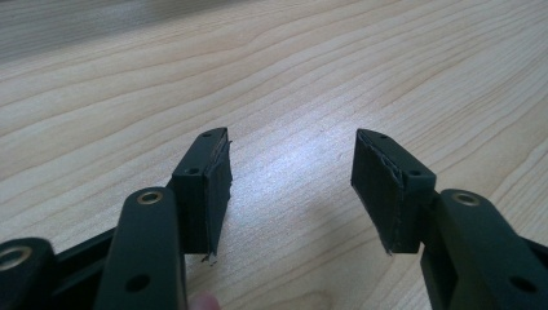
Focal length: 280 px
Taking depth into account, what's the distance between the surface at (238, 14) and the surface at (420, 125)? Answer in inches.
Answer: 5 inches
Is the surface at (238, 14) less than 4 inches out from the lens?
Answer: no
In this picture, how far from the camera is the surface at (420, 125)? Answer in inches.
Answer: 6 inches
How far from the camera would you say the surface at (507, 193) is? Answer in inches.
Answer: 5 inches
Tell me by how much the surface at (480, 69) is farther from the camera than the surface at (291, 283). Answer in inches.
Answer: 3 inches
